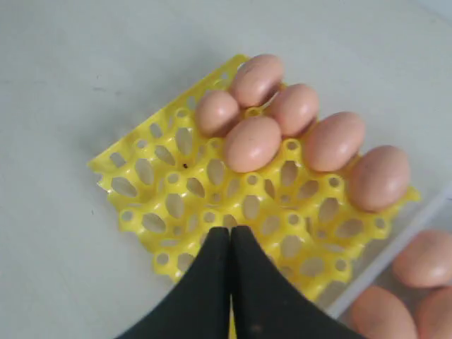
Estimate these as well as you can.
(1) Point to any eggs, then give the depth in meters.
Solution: column 253, row 143, 0.28 metres
